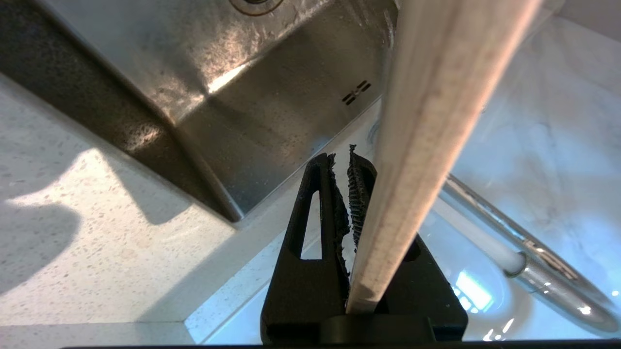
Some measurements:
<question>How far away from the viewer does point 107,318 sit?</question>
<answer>326mm</answer>
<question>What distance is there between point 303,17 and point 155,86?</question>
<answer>263mm</answer>
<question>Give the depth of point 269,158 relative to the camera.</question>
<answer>448mm</answer>
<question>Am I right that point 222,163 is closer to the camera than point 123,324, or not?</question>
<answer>no</answer>
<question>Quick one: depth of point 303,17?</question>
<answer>519mm</answer>
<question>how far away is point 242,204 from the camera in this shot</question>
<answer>426mm</answer>
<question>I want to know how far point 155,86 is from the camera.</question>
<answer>429mm</answer>
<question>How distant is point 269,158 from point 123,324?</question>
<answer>265mm</answer>
